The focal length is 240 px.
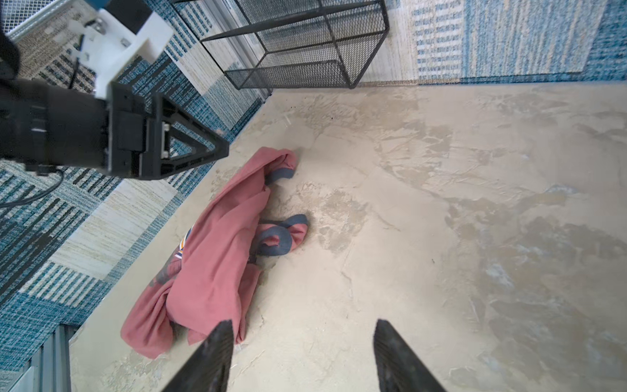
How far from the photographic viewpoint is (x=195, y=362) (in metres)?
0.069

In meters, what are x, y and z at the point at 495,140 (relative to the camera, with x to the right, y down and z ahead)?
(0.219, -0.063, 0.302)

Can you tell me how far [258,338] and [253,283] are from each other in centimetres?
6.3

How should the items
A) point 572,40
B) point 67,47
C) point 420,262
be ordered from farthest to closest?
point 67,47 → point 572,40 → point 420,262

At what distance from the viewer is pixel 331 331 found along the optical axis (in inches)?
10.29

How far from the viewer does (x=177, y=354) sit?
0.332 m

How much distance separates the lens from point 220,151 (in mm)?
244

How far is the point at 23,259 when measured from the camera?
44.1 cm

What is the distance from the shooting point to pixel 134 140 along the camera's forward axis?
0.588 feet

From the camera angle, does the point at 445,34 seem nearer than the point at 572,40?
No

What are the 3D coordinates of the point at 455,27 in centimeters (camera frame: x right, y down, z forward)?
(19.9, -22.3, 35.2)

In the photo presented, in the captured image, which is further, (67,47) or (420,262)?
(67,47)

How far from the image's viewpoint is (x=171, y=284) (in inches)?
11.99

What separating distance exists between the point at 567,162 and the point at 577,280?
0.384ft

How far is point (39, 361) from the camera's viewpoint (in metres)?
0.460

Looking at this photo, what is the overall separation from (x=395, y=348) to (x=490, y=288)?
0.201 metres

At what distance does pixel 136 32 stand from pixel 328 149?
0.963 feet

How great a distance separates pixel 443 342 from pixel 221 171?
1.638ft

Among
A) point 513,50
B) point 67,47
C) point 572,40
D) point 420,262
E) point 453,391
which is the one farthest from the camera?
point 67,47

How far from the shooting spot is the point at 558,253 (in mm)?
219

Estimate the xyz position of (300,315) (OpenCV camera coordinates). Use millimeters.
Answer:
(-17, 133, 288)

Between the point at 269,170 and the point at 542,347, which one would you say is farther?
the point at 269,170

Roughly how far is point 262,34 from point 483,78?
449mm
